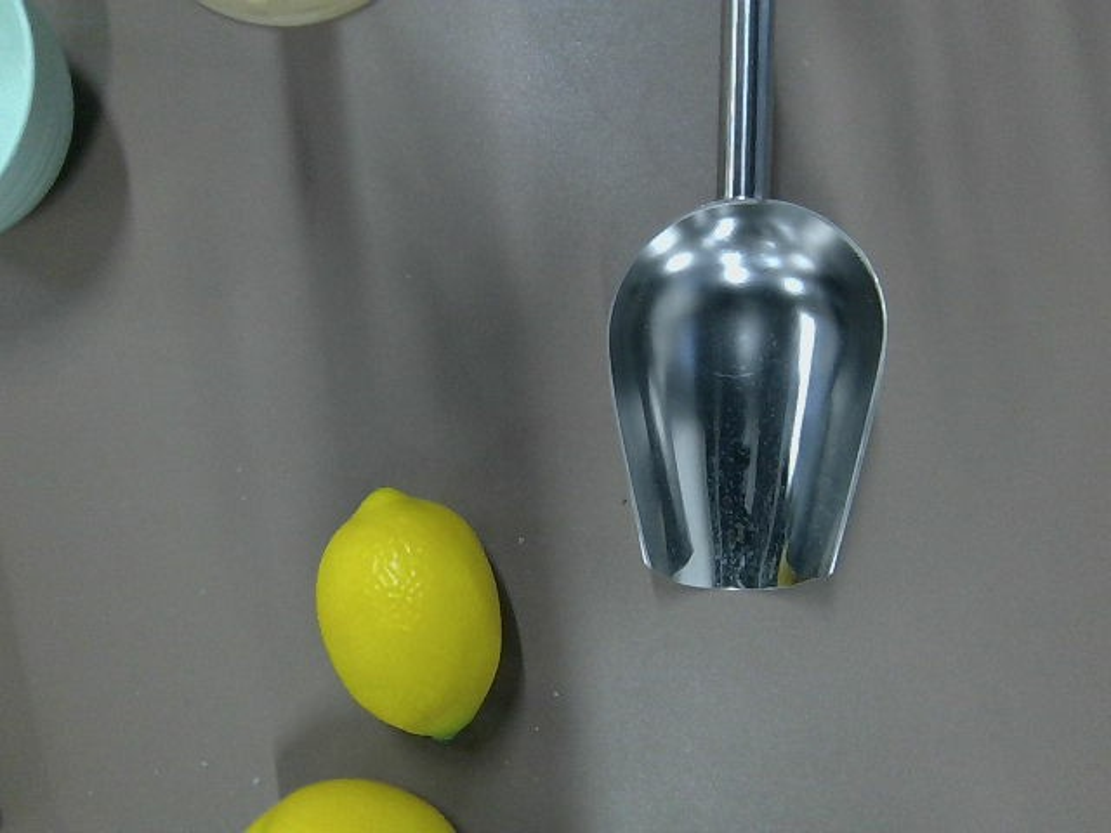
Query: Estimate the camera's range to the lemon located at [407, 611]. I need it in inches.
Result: Estimated at 10.7in.
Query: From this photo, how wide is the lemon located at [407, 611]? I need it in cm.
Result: Roughly 7.0cm.
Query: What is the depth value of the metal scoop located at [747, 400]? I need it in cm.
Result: About 28.9cm.
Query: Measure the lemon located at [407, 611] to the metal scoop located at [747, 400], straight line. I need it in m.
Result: Roughly 0.141m in a straight line.
